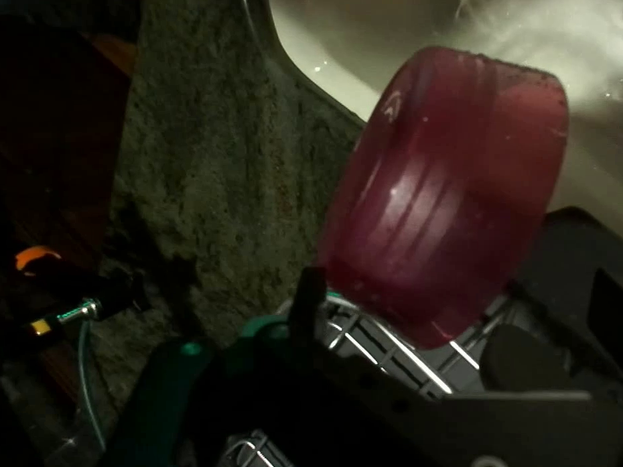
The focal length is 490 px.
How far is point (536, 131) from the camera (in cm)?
14.4
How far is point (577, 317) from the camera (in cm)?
26.0
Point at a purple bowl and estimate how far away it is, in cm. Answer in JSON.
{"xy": [447, 193], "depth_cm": 14.1}
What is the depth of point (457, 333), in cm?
15.6
